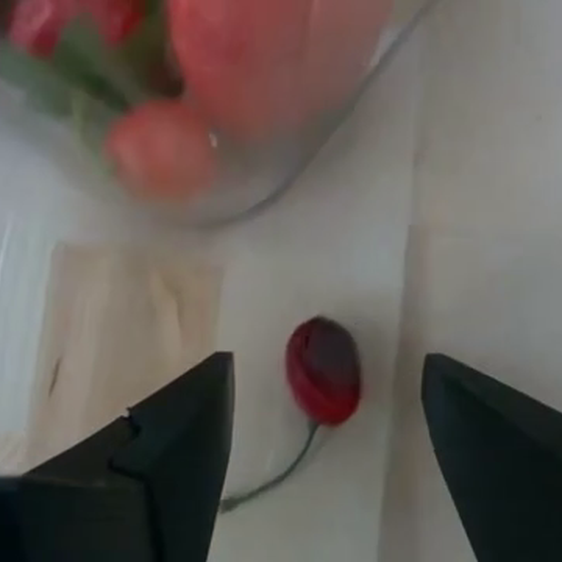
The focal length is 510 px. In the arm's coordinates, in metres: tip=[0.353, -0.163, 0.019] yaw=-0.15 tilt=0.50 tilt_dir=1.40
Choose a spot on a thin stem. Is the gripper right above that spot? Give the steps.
Thin stem: pixel (297, 461)
Where the gripper would land: (330, 374)
Offset right in the picture ≈ -0.007 m
Offset up in the picture ≈ -0.020 m
Picture right, in the arm's axes = (cos(yaw), sin(yaw)) = (cos(-0.15), sin(-0.15)) = (0.989, -0.149)
Picture up, in the arm's axes = (-sin(yaw), cos(yaw)) = (0.149, 0.989)
Move = offset right · picture right + offset up · picture up = -0.007 · (0.989, -0.149) + (-0.020) · (0.149, 0.989) = (-0.010, -0.019) m
New position = tip + move = (0.353, -0.163) + (-0.010, -0.019) = (0.343, -0.182) m
Distance to move = √((-0.010)² + (-0.019)²) = 0.021 m
Lined up (within 0.02 m)? 0.021 ≥ 0.02, so no
